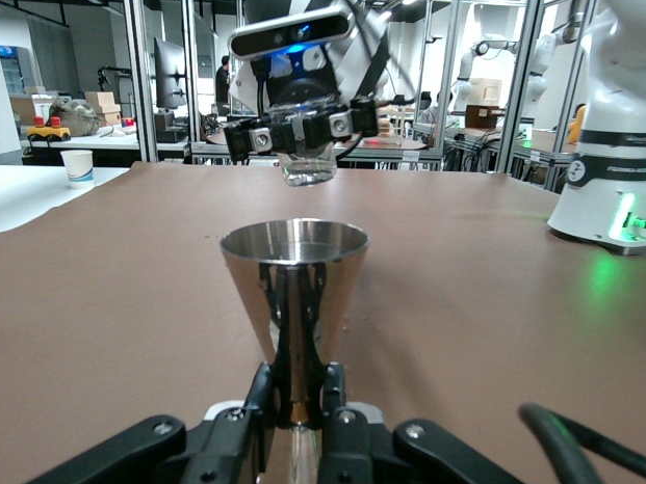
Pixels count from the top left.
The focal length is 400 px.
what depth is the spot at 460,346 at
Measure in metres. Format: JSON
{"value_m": 0.391}
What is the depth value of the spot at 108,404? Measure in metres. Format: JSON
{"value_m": 0.301}
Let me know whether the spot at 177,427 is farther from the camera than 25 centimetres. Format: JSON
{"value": false}
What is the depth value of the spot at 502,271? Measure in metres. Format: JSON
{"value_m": 0.570}
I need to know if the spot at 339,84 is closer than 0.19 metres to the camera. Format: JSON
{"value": false}
